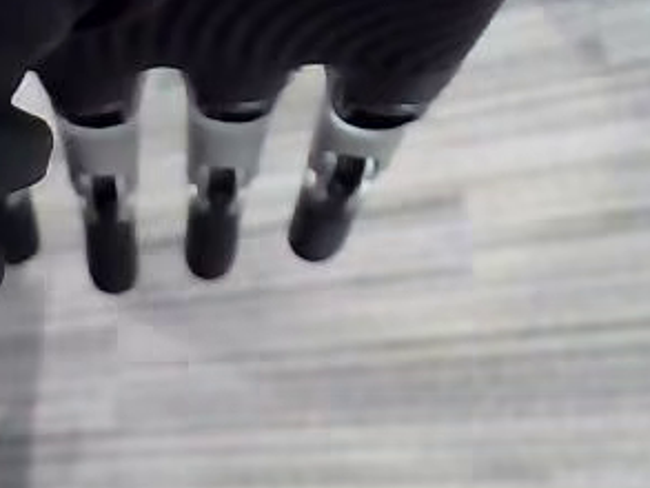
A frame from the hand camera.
camera-to-point at (418, 36) distance: 0.097 m
far object the point at (433, 407) vs the point at (515, 7): the point at (515, 7)
the point at (131, 296) distance from viewpoint: 0.643 m
closer: the point at (633, 380) or the point at (222, 89): the point at (222, 89)
the point at (189, 360) camera depth: 0.608 m
